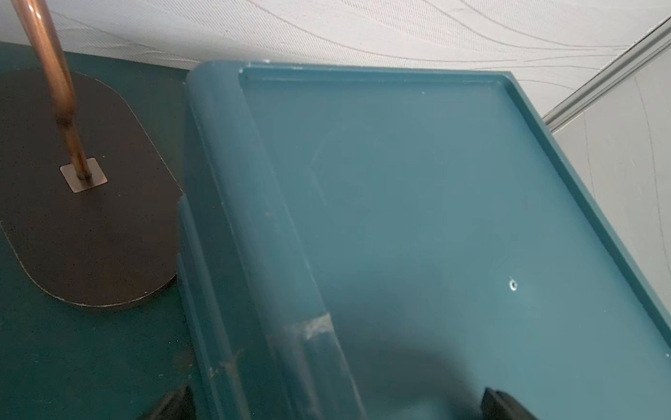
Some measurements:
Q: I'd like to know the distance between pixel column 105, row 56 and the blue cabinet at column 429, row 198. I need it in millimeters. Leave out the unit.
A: 392
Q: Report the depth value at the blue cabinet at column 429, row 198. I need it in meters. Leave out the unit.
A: 0.125
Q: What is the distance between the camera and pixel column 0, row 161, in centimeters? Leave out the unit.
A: 24.5
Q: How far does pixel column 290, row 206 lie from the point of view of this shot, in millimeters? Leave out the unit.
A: 97
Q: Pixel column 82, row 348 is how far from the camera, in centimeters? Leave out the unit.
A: 22.7
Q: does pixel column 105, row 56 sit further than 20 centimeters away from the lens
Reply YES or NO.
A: YES
